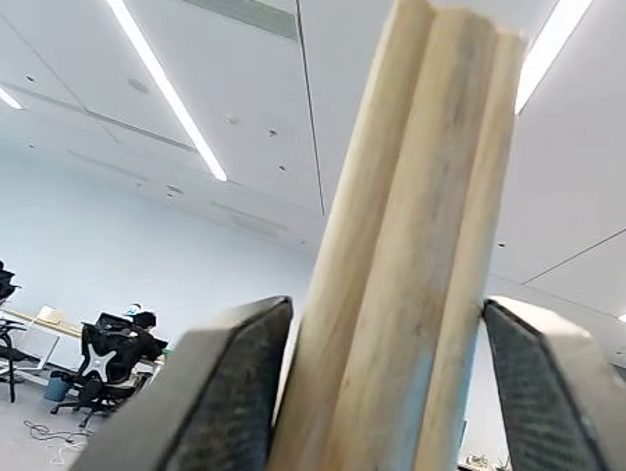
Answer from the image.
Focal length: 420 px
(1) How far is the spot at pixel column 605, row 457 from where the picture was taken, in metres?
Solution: 0.046 m
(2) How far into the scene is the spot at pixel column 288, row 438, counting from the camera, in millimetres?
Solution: 83 mm
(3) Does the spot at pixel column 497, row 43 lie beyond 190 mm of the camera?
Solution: no
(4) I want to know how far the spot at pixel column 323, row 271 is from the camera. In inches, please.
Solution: 3.8 in
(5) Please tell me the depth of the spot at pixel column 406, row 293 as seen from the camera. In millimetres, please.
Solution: 91 mm
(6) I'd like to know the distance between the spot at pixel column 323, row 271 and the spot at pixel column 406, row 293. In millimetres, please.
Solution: 20 mm
